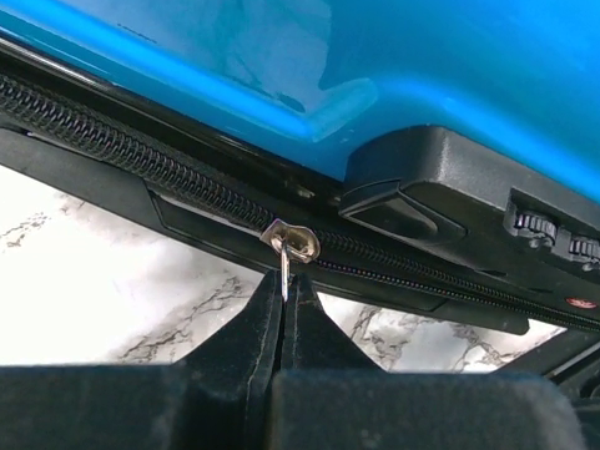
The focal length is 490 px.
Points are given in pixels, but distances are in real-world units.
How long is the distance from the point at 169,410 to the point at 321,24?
0.06 meters

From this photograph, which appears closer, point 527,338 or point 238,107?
point 238,107

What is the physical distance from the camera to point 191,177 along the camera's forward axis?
114 mm

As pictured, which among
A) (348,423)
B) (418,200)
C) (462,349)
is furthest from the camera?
(462,349)

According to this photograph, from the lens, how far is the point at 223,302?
9.77 inches

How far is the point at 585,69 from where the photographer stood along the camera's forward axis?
72 mm

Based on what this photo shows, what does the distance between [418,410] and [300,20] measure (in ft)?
0.20

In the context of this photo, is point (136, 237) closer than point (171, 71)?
No

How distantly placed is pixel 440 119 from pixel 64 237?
0.19m

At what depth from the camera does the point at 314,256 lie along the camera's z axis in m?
0.12

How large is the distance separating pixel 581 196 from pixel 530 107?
0.03m

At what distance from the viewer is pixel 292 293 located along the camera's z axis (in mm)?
123

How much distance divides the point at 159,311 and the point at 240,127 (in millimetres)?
157

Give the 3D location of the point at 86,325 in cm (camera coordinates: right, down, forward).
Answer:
(-9.6, 4.6, 22.2)

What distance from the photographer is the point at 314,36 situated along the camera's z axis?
7.8cm

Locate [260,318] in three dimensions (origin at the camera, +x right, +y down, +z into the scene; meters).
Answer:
(-0.008, 0.020, 0.104)

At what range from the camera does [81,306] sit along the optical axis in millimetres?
221

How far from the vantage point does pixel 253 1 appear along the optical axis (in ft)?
0.24

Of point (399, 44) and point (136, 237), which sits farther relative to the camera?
point (136, 237)

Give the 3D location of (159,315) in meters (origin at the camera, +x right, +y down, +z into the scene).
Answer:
(-0.067, 0.044, 0.235)

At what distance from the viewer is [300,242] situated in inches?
4.94

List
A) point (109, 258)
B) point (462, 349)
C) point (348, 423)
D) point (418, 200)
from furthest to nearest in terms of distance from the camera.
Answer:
point (462, 349), point (109, 258), point (418, 200), point (348, 423)
